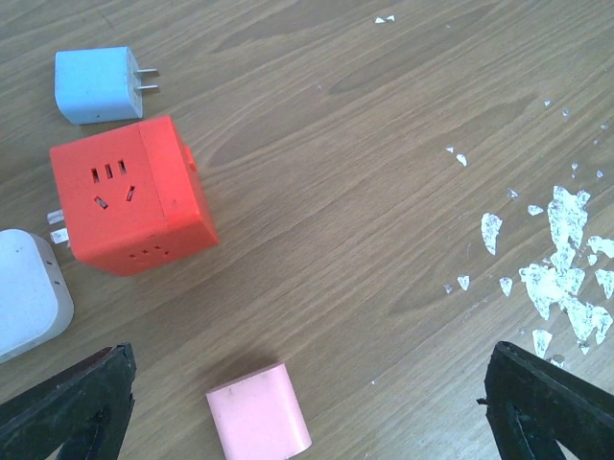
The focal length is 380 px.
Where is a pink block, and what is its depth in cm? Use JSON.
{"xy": [259, 421], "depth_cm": 18.1}
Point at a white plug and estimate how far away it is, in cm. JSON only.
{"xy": [36, 309], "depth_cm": 19.7}
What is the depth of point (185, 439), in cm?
20.1
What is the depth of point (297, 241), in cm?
23.3
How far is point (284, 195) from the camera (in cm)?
24.1
